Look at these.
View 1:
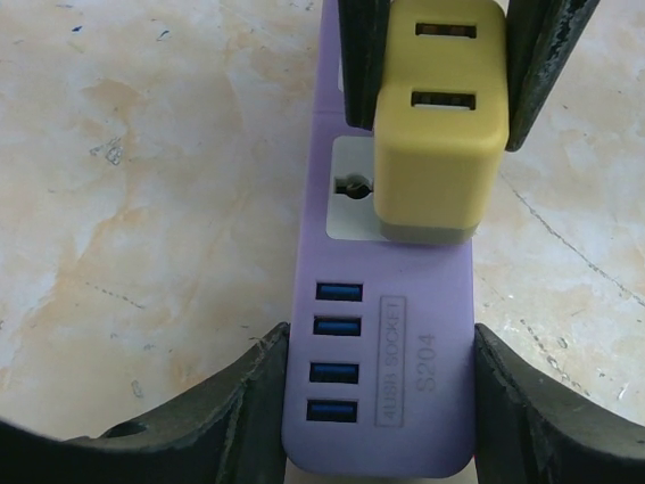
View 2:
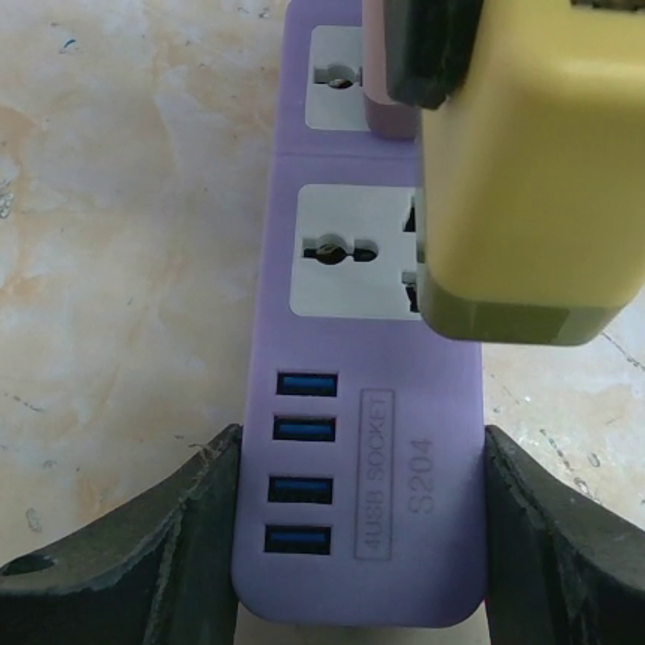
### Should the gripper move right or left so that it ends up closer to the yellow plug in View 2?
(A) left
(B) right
(B) right

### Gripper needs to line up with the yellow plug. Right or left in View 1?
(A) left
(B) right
(B) right

